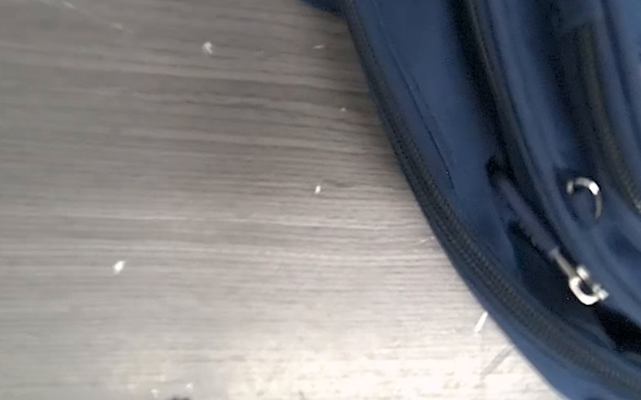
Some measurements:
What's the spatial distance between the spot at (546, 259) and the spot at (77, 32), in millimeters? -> 152 mm
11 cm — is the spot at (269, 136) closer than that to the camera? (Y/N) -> N
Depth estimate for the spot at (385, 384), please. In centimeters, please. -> 18.9 cm
